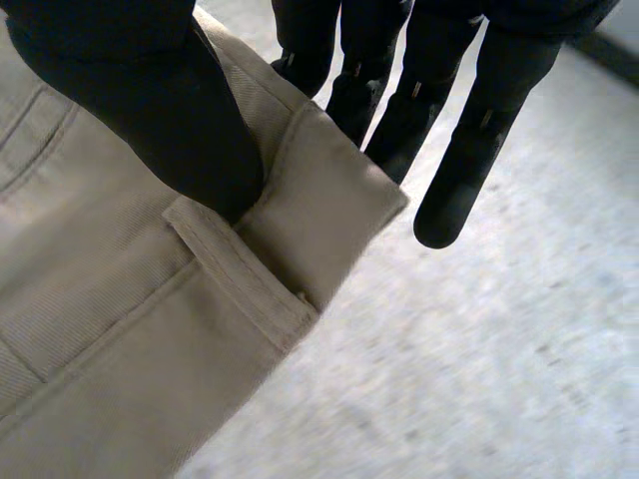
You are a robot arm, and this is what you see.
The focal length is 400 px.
Prompt: What's the as-the-crow-flies distance from the spot at (532, 221) to the spot at (234, 26) (metres)? Format: JSON
Response: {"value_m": 0.729}

Prompt: Answer this for the image: the spot at (428, 440) closer to the camera than the spot at (532, 221)? Format: JSON
Response: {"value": true}

Prompt: Can you tell how far the spot at (234, 26) is from the camera (metres)? Format: JSON
Response: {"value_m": 0.840}

Prompt: I'd like to know the distance between the spot at (419, 348) and the spot at (533, 414). Report lengths in metres. Format: JSON
Response: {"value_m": 0.182}

Prompt: Work out how far the spot at (533, 414) is from the camera's viewpoint. Report lengths in metres. Format: JSON
Response: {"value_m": 0.547}

Prompt: Pick the nearer of the spot at (419, 348) and the spot at (589, 77). Format: JSON
Response: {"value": "spot at (419, 348)"}

